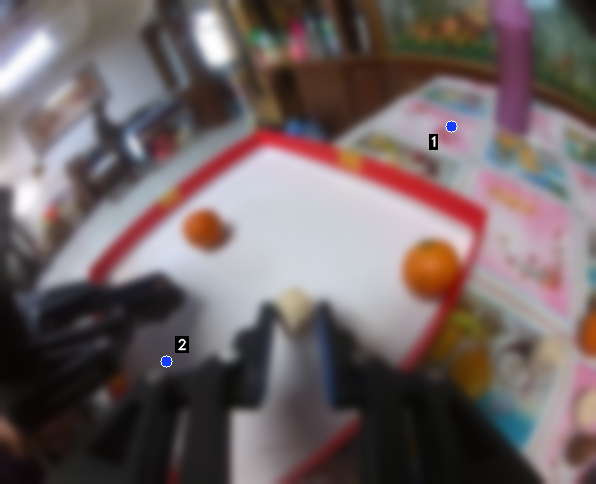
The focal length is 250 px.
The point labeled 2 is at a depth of 14 centimeters.
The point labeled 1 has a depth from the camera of 27 centimeters.
